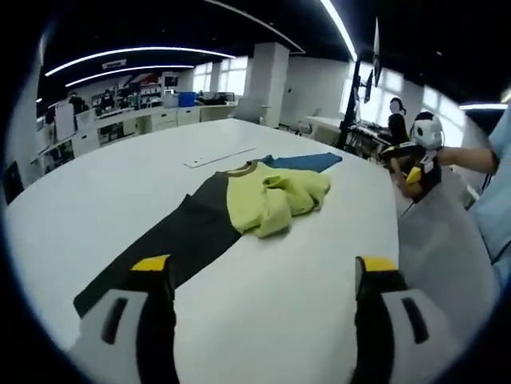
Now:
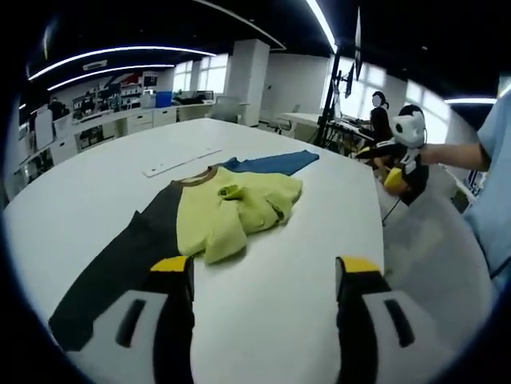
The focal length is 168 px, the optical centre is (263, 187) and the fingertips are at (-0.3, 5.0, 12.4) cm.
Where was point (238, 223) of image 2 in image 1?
[286, 205]
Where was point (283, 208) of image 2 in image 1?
[318, 197]
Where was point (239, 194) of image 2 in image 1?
[282, 184]
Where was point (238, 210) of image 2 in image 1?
[285, 195]
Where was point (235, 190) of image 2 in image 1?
[278, 180]
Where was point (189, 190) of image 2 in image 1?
[235, 180]
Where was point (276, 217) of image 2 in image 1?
[313, 204]
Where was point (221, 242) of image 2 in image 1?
[274, 219]
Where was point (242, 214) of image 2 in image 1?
[288, 198]
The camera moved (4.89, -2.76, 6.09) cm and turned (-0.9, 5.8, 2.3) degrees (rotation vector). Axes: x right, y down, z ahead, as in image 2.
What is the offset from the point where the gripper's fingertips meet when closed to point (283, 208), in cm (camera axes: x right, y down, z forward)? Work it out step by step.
In image 1: (318, 197)
Lens distortion: too large to triangulate
Depth by eye ≈ 31.3 cm
Right of the camera ≈ 3.9 cm
Down from the camera ≈ 4.0 cm
Offset = (right, down, depth) - fingertips = (3.9, 4.0, 31.3) - (-0.3, 5.0, 12.4) = (4.2, -1.0, 18.9) cm
Between the fingers? no
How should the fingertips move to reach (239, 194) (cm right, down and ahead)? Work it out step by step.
In image 1: (282, 184)
Lens distortion: small
Corrected for the turn = (282, 184) rotated by (0.9, -5.8, -2.3) degrees = (265, 181)
Disparity in x = 265 - 239 = 26 px
Pixels from centre = 265 - 263 = 2 px
Depth = (focal length × move right - pixels from centre × move ahead) / disparity = (168 × 4.89 - 2 × 6.09) / 26 = (821.52 - 12.18) / 26 = 809.34 / 26 = 31.1 cm
Right of the camera ≈ -4.3 cm
Down from the camera ≈ 1.4 cm
Offset = (right, down, depth) - fingertips = (-4.3, 1.4, 31.1) - (-0.3, 5.0, 12.4) = (-4.0, -3.6, 18.7) cm
Between the fingers? no
